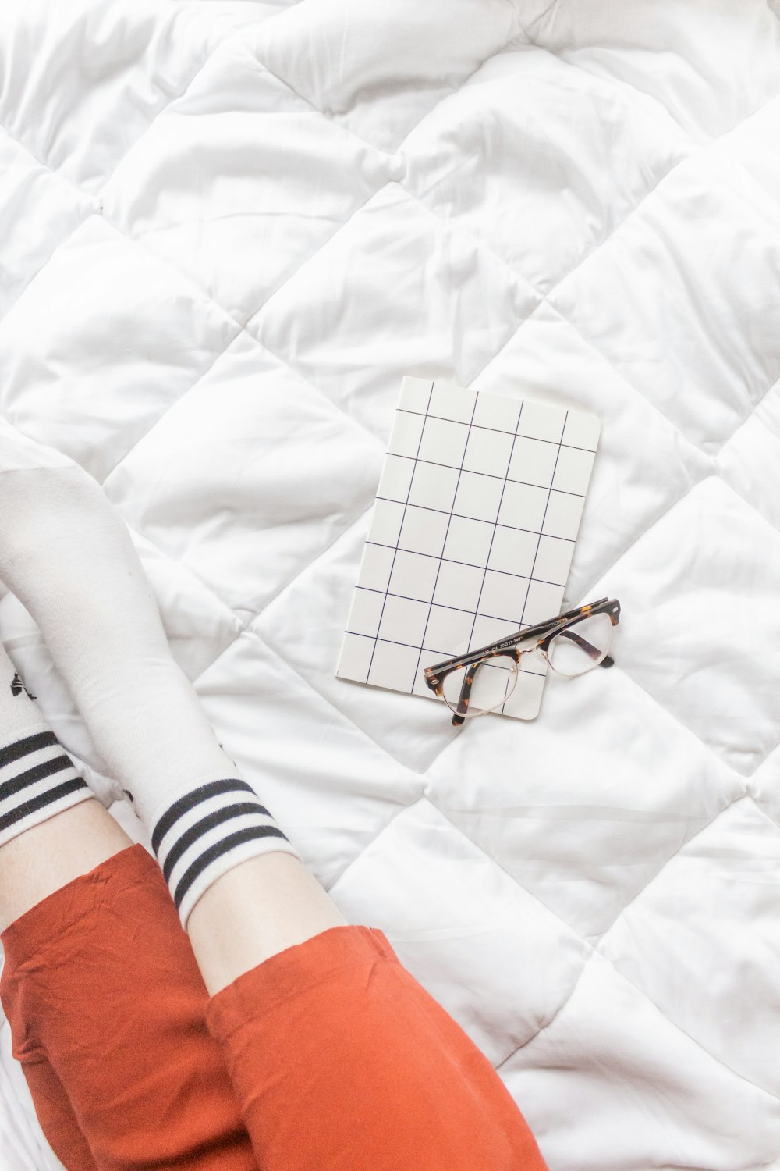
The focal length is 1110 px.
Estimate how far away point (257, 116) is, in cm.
76.7
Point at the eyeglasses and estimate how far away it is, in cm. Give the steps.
Location: (503, 658)
Edge pixels: (435, 693), (618, 618)
Span in the image = sqrt((618 - 435)^2 + (693 - 618)^2) = 198 px
True span: about 13.3 cm
Depth = focal length * true span / span in the image = 1110 * 13.3 / 198 = 74.6 cm
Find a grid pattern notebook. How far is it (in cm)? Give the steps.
Location: (466, 534)
Edge pixels: (403, 691), (520, 400)
Span in the image = sqrt((520 - 403)^2 + (691 - 400)^2) = 314 px
True span: about 21.4 cm
Depth = focal length * true span / span in the image = 1110 * 21.4 / 314 = 75.6 cm
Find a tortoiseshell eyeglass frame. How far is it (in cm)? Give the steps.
Location: (515, 651)
Edge pixels: (430, 688), (618, 609)
Span in the image = sqrt((618 - 430)^2 + (688 - 609)^2) = 204 px
True span: about 13.7 cm
Depth = focal length * true span / span in the image = 1110 * 13.7 / 204 = 74.5 cm
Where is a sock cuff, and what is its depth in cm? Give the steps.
Location: (210, 836)
Edge pixels: (163, 871), (260, 801)
Span in the image = sqrt((260 - 163)^2 + (871 - 801)^2) = 120 px
True span: about 7.6 cm
Depth = focal length * true span / span in the image = 1110 * 7.6 / 120 = 70.3 cm
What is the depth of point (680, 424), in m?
0.761
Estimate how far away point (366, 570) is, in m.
0.754
